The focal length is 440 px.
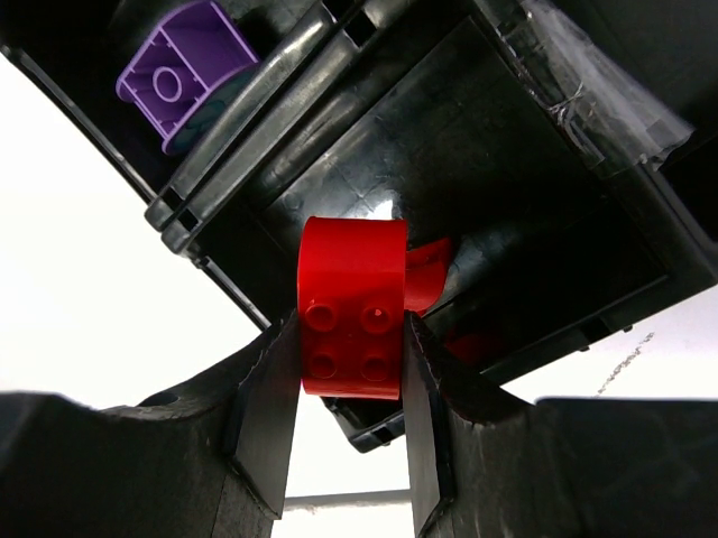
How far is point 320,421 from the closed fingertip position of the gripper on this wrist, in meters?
0.159

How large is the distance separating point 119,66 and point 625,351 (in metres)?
0.294

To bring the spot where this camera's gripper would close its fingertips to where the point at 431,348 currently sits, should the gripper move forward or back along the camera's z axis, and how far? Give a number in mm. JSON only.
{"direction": "back", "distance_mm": 42}

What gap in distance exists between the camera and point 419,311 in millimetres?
199

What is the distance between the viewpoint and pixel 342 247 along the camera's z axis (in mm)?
134

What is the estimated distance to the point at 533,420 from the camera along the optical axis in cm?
3.6

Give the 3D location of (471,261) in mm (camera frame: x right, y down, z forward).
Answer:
(51, -3, 215)

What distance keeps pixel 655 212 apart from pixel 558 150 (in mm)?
79

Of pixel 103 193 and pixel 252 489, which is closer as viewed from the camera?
pixel 252 489

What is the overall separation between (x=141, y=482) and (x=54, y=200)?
290 mm

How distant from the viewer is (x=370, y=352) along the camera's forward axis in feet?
0.443

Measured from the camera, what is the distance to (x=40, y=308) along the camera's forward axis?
31.3 cm

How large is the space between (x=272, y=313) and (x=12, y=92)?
0.204 m

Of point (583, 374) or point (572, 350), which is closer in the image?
point (572, 350)

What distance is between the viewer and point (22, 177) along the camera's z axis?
10.72 inches

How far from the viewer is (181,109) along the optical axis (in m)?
0.185

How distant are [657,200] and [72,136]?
0.289 m

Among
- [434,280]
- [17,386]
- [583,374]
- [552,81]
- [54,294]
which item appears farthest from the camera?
[17,386]

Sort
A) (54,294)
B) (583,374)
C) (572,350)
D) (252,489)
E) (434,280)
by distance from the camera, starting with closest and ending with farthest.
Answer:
1. (252,489)
2. (572,350)
3. (434,280)
4. (583,374)
5. (54,294)

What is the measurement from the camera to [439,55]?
0.609 ft

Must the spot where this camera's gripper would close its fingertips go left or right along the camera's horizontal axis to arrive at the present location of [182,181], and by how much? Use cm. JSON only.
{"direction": "left", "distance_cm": 6.0}

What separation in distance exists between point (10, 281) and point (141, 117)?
0.628 feet

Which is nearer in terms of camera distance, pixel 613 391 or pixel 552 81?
pixel 552 81

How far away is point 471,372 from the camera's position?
9.3cm

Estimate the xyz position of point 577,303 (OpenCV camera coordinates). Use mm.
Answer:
(69, 12, 145)

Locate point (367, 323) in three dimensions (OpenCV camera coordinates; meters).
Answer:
(0.000, 0.017, 0.131)

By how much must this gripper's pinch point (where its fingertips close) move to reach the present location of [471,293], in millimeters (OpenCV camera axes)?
(57, -5, 71)
